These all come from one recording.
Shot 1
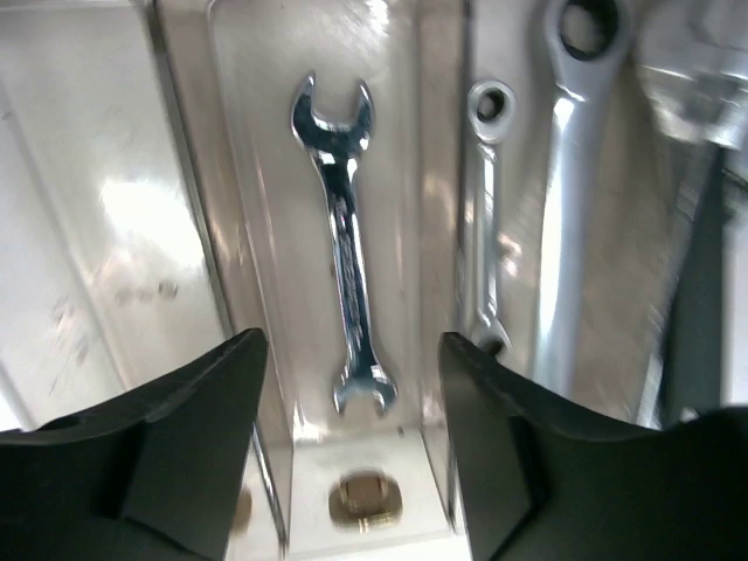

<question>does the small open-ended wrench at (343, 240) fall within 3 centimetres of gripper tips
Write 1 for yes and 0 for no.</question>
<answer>0</answer>
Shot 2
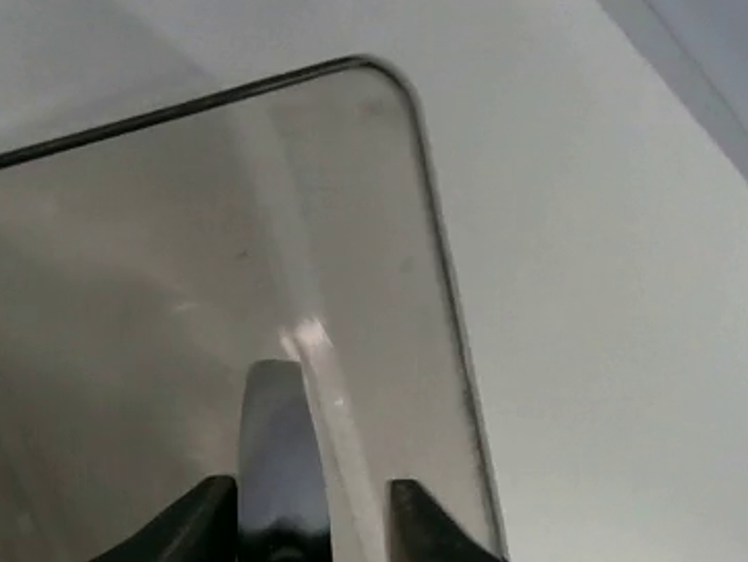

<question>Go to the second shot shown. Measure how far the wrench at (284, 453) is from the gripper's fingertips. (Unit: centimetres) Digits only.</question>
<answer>2.8</answer>
